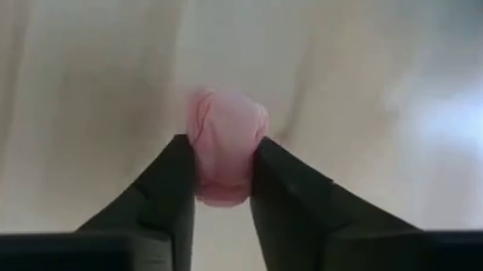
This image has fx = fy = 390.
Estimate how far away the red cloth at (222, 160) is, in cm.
9.9
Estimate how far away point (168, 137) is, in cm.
12.1
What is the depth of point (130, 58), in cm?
11.6
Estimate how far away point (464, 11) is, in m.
0.148
